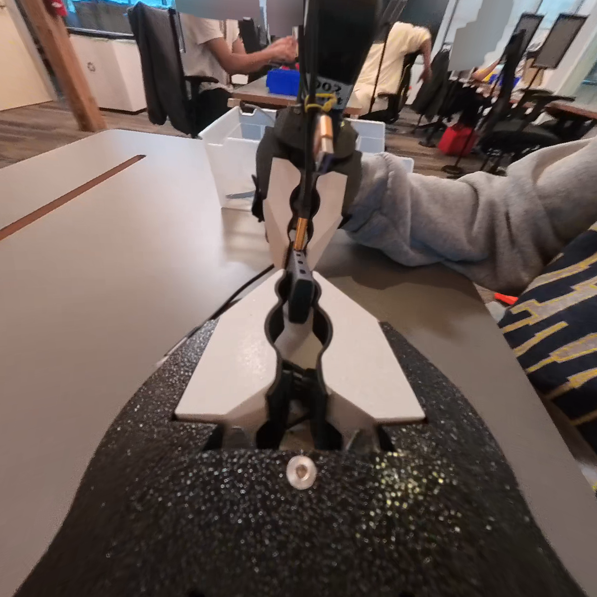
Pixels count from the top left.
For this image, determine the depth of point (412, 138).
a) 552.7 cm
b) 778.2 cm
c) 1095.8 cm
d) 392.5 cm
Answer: d
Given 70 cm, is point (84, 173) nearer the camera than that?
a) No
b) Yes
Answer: b
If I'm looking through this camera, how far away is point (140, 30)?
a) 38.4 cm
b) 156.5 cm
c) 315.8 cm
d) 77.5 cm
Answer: b
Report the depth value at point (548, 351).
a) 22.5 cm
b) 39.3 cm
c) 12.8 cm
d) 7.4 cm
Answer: a
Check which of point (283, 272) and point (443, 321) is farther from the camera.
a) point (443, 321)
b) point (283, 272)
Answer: a
